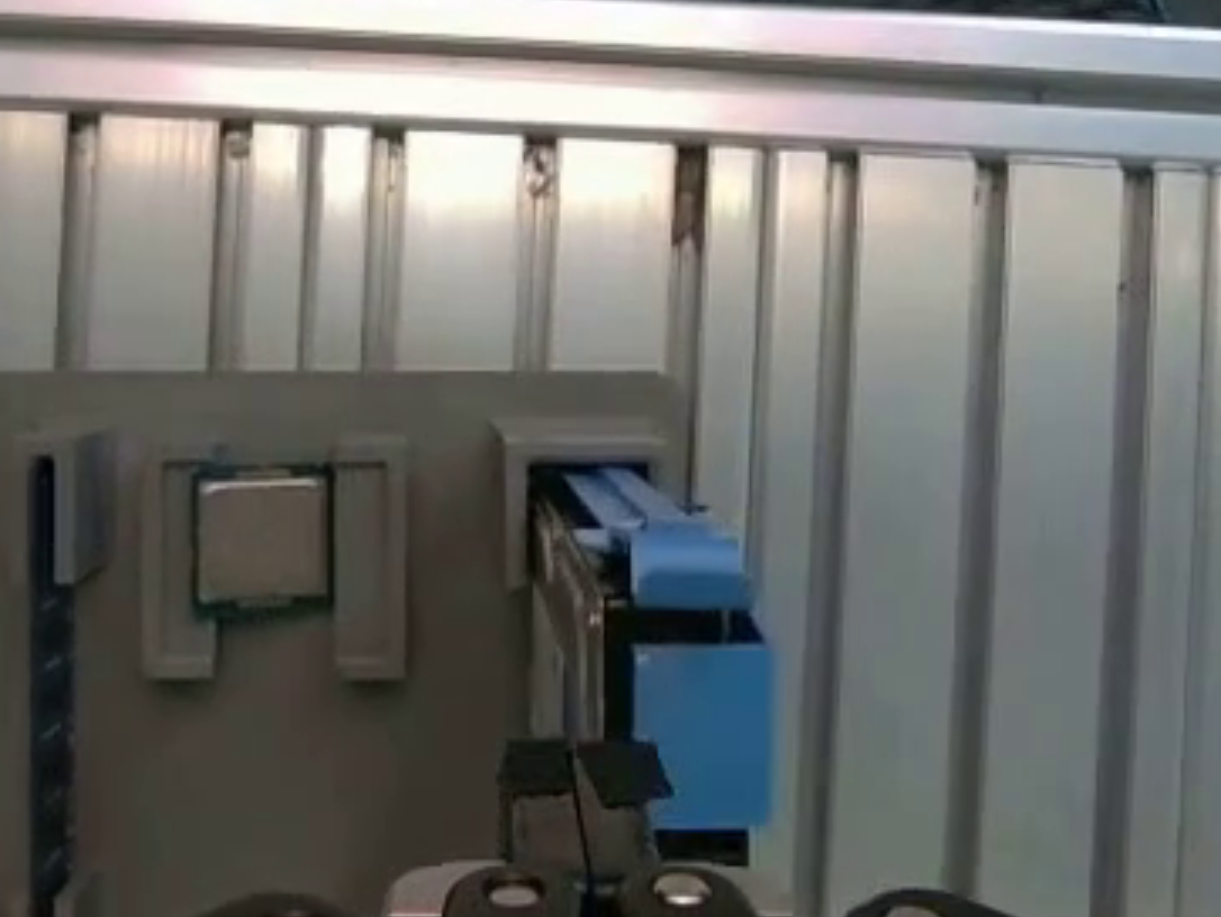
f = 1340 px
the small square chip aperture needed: 3.1 cm
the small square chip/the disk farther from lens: The small square chip
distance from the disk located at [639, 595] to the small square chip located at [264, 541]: 15.6 cm
